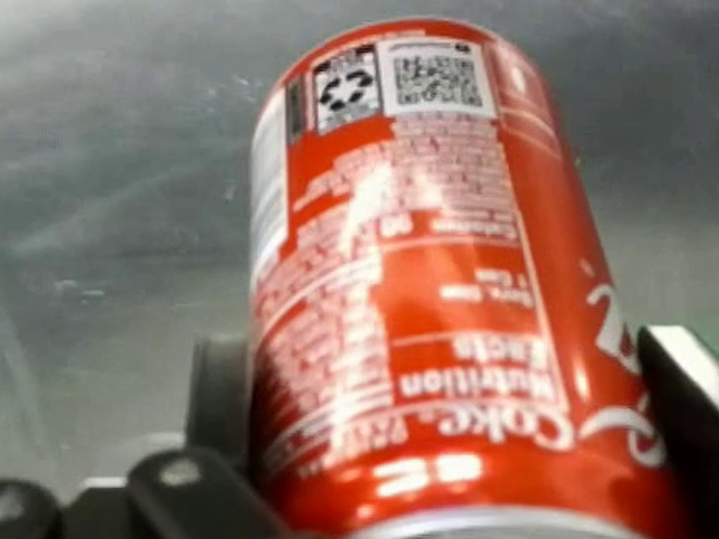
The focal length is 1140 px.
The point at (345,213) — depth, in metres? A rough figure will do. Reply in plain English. Seen from the camera, the point at (345,213) lies at a depth of 0.16 metres.
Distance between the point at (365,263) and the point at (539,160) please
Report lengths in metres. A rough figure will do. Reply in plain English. A string stretched from the point at (365,263) to the point at (539,160) would measure 0.04 metres.
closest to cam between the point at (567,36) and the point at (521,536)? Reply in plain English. Of the two, the point at (567,36) and the point at (521,536), the one nearest the camera is the point at (521,536).
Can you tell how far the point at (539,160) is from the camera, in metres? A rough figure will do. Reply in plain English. The point at (539,160) sits 0.17 metres from the camera.
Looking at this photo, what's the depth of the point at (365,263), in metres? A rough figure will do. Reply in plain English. The distance from the camera to the point at (365,263) is 0.15 metres.
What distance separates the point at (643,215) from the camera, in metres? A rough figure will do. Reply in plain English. The distance between the lens and the point at (643,215) is 0.36 metres.
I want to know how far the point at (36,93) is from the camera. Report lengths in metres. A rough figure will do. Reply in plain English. From where the picture was taken, the point at (36,93) is about 0.35 metres away.
